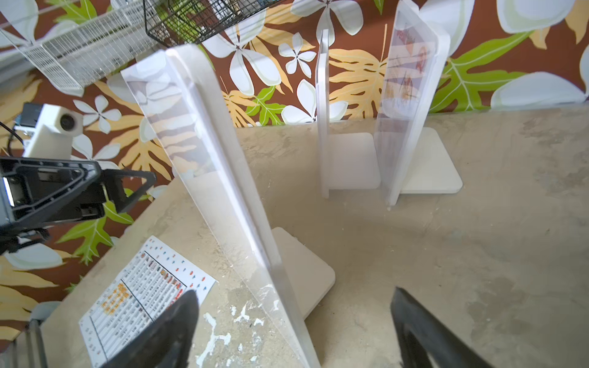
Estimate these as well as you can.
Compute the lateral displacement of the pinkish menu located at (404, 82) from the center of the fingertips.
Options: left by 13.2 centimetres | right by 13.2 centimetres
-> right by 13.2 centimetres
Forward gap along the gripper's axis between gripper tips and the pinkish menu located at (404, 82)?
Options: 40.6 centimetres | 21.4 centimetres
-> 21.4 centimetres
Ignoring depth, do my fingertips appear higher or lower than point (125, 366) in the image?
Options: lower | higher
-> higher
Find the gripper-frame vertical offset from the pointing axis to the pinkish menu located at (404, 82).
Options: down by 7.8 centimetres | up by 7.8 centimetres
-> up by 7.8 centimetres
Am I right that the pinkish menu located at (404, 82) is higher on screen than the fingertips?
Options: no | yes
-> yes
